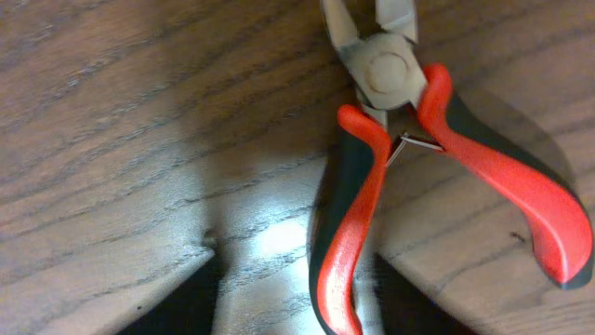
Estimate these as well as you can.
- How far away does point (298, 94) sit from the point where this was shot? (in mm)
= 73
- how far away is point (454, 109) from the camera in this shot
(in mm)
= 67
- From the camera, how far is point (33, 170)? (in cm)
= 8.1
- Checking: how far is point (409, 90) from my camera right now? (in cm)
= 6.4
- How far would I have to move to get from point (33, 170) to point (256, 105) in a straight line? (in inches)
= 2.5
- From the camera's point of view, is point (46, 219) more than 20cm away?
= no
